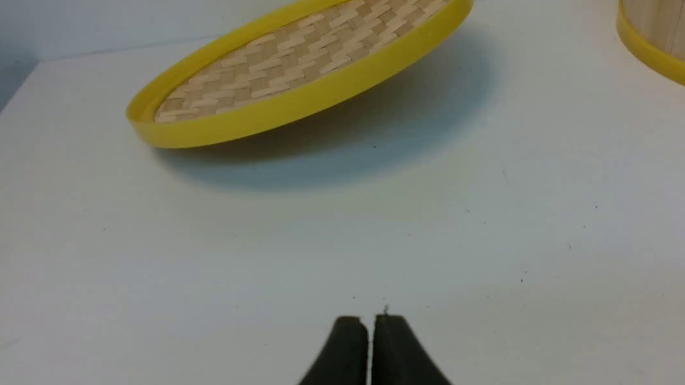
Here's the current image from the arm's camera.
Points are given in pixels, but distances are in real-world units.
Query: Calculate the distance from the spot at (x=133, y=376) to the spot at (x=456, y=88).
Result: 11.8 inches
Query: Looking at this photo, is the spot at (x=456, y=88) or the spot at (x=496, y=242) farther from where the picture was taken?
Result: the spot at (x=456, y=88)
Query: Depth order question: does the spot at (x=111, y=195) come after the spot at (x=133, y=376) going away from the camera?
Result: yes
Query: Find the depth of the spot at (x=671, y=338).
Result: 10.0 inches
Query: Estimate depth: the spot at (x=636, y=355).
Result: 9.8 inches
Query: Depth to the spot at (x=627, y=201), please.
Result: 12.8 inches
